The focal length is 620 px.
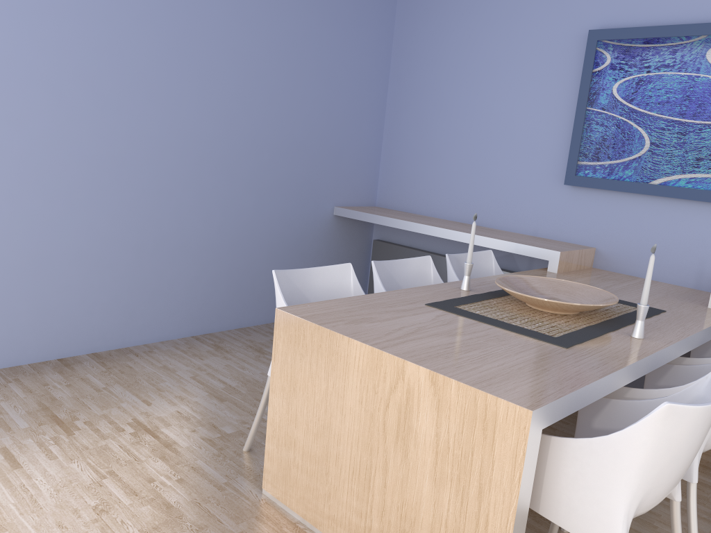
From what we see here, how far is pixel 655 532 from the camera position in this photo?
7.54 ft

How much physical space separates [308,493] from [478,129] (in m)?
2.92

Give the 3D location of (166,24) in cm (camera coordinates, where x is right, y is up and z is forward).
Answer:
(-105, 135, 343)

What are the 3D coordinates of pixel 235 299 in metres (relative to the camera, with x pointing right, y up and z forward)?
(-0.81, -0.22, 4.15)

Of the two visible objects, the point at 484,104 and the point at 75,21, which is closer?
the point at 75,21

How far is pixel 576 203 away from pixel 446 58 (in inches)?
56.4

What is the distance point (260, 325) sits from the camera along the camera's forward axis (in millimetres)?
4347

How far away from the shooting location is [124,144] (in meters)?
3.40

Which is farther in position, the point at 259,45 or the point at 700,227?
the point at 259,45

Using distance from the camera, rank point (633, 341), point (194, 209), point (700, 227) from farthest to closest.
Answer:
point (194, 209) > point (700, 227) > point (633, 341)

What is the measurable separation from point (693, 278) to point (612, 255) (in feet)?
1.50

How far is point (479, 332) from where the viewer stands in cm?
211

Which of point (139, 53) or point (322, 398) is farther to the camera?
point (139, 53)

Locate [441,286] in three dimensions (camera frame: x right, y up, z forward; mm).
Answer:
(390, -92, 2776)

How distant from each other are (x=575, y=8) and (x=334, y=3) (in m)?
1.58

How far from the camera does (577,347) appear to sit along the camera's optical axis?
2049 millimetres

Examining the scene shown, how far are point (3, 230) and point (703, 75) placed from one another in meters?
3.65

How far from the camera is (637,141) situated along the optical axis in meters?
3.45

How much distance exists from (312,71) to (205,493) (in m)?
2.94

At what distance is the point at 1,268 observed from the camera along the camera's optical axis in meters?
3.09

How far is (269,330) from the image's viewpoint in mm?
4241

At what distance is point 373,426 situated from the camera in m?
1.87

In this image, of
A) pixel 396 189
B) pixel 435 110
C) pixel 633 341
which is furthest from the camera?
pixel 396 189
